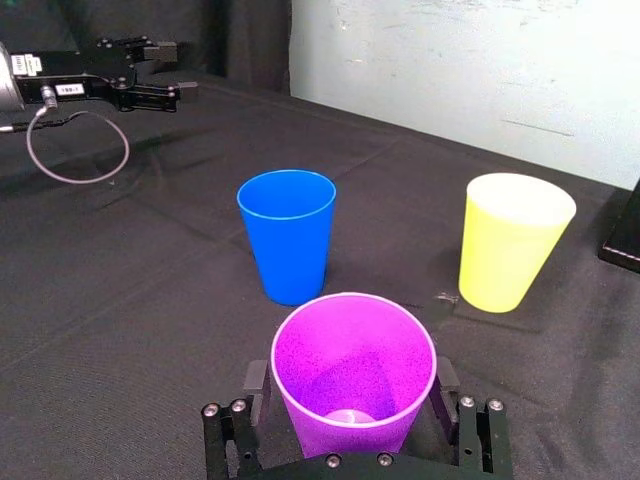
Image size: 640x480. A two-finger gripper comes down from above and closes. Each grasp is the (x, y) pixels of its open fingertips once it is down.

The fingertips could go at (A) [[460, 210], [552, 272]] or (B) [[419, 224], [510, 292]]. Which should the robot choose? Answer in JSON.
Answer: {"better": "A", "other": "slips"}

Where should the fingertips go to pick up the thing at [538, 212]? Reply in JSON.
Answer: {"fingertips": [[444, 218], [577, 254]]}

